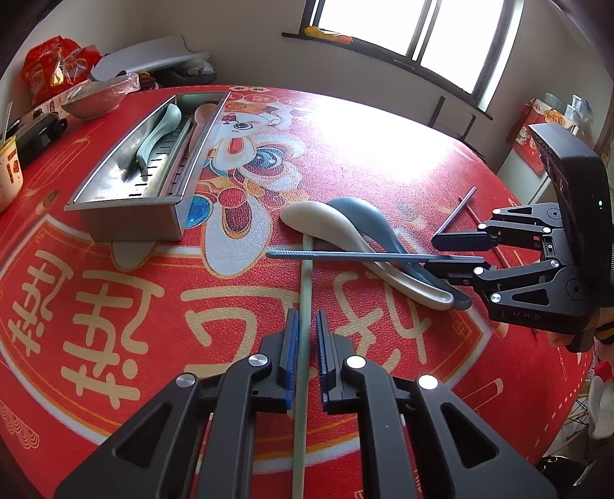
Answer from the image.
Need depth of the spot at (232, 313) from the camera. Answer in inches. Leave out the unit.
5.0
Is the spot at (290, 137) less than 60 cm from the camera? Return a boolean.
True
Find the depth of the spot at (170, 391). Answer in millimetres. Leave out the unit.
58
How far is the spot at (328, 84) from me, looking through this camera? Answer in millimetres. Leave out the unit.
1039
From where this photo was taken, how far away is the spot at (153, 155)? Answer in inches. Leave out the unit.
8.3
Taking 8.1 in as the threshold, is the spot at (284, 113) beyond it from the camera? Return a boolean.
True
